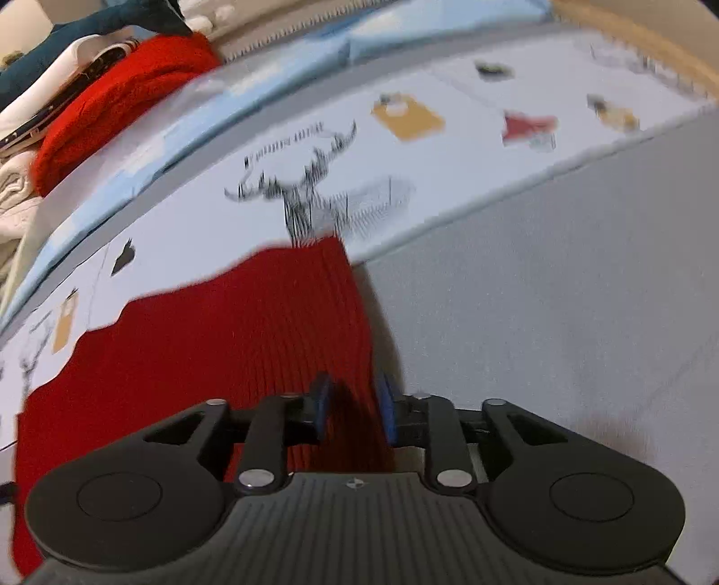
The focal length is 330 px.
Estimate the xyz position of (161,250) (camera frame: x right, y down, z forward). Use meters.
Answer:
(-0.257, -0.068, 0.385)

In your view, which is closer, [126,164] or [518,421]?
[518,421]

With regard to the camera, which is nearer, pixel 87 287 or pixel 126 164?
pixel 87 287

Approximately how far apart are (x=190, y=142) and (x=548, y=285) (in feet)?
2.017

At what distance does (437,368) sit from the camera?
20.1 centimetres

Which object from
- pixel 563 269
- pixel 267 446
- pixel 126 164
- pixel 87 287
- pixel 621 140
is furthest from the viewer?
pixel 126 164

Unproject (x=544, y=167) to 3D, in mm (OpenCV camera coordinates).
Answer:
(168, -121, 252)

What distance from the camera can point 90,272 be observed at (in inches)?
17.84

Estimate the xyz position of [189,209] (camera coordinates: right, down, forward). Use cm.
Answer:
(-23.0, -12.6, 40.8)

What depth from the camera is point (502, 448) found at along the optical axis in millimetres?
69

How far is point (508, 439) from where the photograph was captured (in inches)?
2.72

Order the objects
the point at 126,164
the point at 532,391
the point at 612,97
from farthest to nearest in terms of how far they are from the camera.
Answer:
the point at 126,164 → the point at 612,97 → the point at 532,391

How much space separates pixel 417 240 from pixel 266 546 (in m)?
0.239

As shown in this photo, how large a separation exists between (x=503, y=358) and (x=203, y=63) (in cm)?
81.1

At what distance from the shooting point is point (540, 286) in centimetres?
20.3

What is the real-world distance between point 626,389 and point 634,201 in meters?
0.166

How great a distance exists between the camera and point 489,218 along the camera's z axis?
0.244m

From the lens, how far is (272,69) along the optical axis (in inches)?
22.31

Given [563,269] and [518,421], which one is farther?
[563,269]

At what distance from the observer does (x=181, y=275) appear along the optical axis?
34.0cm

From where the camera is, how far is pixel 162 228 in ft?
1.357

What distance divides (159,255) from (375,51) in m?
0.500
